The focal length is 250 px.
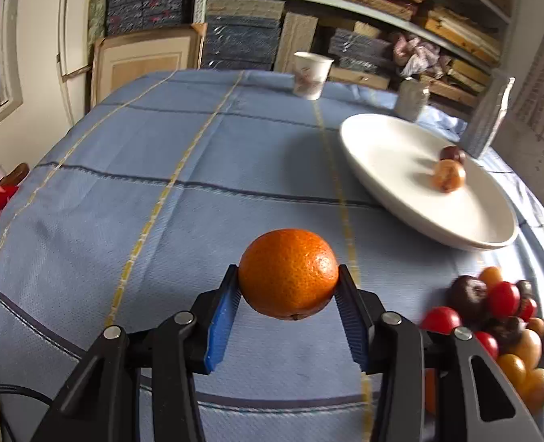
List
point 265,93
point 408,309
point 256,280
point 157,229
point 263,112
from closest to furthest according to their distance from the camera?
point 256,280 < point 408,309 < point 157,229 < point 263,112 < point 265,93

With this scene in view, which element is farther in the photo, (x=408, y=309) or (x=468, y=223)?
(x=468, y=223)

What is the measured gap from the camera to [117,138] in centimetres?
24.8

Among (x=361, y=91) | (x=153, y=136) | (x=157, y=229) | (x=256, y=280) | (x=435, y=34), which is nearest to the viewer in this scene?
(x=256, y=280)

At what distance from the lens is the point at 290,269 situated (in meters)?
0.10

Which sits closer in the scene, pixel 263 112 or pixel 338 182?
pixel 338 182

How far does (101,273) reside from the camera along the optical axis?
138 millimetres

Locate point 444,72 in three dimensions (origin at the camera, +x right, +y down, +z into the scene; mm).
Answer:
(942, -817, 934)

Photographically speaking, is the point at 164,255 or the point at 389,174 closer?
the point at 164,255

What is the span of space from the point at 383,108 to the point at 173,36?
1057 millimetres

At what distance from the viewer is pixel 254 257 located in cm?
10.5

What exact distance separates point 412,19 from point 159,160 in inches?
57.89

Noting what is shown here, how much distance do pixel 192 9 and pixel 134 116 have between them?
3.657ft

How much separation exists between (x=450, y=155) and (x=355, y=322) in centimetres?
31.2

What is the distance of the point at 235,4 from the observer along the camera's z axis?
85.7 centimetres

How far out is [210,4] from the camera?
0.84 metres

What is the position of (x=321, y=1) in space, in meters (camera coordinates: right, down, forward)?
(0.220, -1.051, 0.817)

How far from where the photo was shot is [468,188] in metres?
0.27

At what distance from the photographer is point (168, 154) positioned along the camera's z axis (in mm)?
239

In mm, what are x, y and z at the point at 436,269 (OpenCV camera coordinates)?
(140, 43, 175)

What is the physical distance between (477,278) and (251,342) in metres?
0.18

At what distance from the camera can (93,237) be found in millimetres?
155

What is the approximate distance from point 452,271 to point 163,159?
298 millimetres
